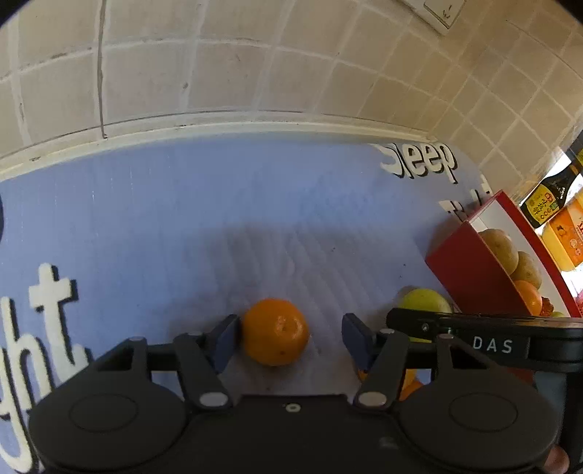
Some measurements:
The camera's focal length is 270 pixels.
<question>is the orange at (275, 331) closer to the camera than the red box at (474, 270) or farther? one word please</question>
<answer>closer</answer>
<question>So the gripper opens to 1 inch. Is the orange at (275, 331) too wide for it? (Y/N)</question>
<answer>Y</answer>
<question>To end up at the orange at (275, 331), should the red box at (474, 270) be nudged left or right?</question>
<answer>left</answer>
